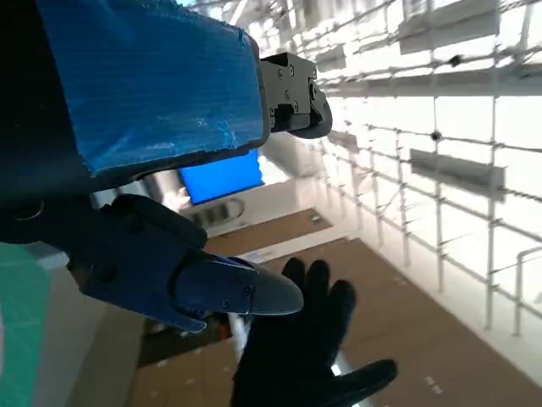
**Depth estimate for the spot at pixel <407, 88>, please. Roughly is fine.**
290 centimeters

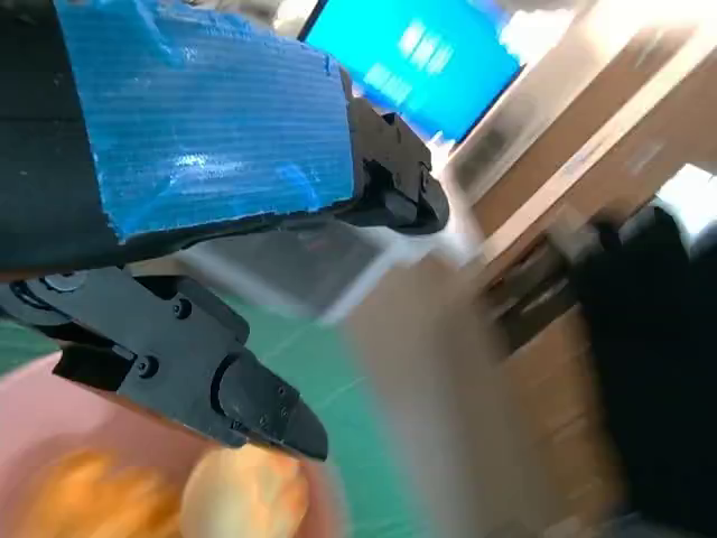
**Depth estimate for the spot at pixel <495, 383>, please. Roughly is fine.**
251 centimeters

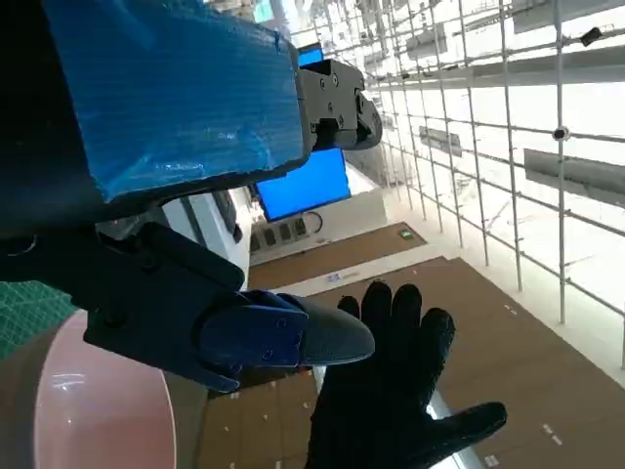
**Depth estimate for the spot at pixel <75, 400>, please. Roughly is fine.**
36 centimeters

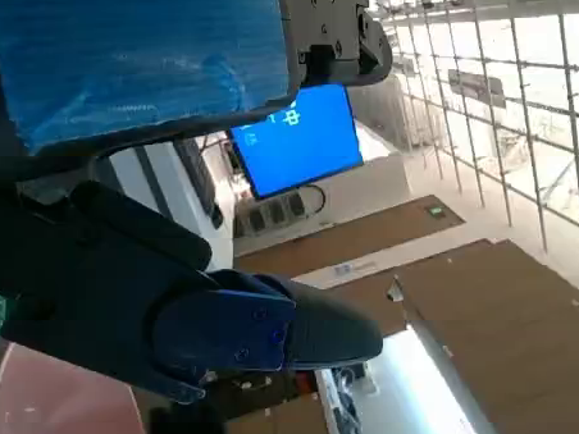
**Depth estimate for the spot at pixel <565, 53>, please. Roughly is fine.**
292 centimeters

